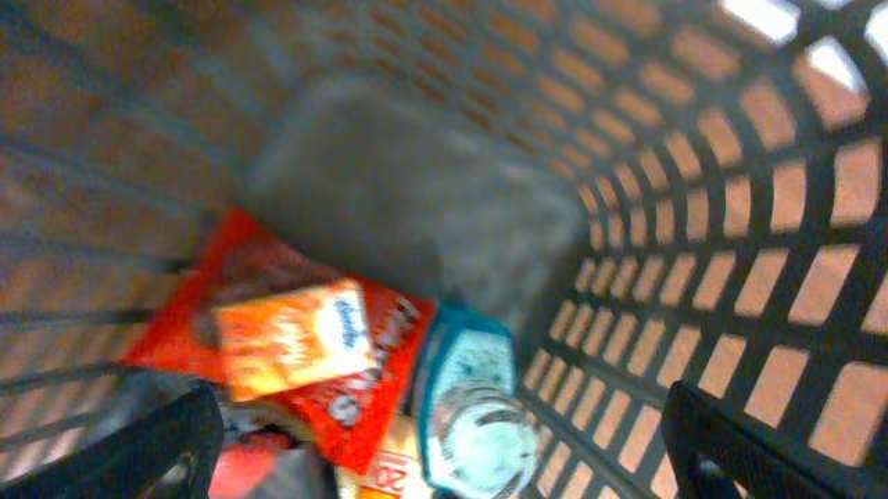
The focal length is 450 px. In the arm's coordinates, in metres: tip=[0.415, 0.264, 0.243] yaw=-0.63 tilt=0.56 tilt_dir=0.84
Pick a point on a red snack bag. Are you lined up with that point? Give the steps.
Red snack bag: pixel (347, 406)
Going straight down, the gripper lands at: (424, 334)
Offset right in the picture ≈ -0.045 m
Offset up in the picture ≈ -0.042 m
Picture right, in the arm's axes = (cos(yaw), sin(yaw)) = (cos(-0.63), sin(-0.63)) = (0.808, -0.589)
Picture up, in the arm's axes = (-sin(yaw), cos(yaw)) = (0.589, 0.808)
Move = offset right × picture right + offset up × picture up = -0.045 × (0.808, -0.589) + (-0.042) × (0.589, 0.808) = (-0.061, -0.007) m
Target = tip + move = (0.415, 0.264) + (-0.061, -0.007) = (0.354, 0.257) m
Distance to move = √((-0.061)² + (-0.007)²) = 0.061 m
Lined up (within 0.02 m)? 0.061 ≥ 0.02, so no
